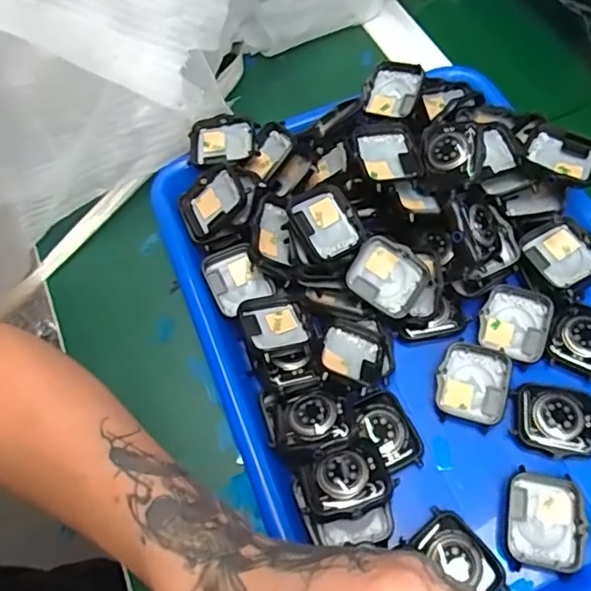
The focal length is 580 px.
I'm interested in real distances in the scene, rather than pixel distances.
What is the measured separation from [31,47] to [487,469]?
13.85 inches

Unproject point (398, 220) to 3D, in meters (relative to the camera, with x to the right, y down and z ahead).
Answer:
(0.064, -0.046, 0.354)

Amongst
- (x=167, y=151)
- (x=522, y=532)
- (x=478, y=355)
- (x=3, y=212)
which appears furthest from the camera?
(x=3, y=212)

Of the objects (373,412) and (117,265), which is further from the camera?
(117,265)

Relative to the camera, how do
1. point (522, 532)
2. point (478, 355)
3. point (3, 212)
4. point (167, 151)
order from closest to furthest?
point (522, 532) → point (478, 355) → point (167, 151) → point (3, 212)

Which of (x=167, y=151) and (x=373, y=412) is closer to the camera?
(x=373, y=412)

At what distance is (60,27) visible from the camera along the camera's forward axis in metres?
0.344

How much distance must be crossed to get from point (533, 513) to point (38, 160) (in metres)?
0.386

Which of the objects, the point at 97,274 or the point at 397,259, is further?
the point at 97,274

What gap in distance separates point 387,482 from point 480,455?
2.41 inches

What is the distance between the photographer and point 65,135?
1.306ft

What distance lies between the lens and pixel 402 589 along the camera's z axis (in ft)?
0.604

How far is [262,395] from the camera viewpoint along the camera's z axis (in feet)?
1.075

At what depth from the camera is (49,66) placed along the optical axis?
351 millimetres

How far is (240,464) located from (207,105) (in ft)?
0.761

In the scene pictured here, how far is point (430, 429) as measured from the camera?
12.59 inches

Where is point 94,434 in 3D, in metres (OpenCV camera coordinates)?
(-0.093, 0.064, 0.270)

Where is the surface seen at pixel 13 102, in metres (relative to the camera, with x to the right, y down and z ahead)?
(-0.187, -0.128, 0.381)

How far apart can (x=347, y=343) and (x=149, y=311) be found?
130 millimetres

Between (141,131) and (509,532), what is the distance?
1.028ft

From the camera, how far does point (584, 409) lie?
310mm

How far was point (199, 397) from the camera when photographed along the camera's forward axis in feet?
1.125

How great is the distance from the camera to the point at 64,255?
0.389 m
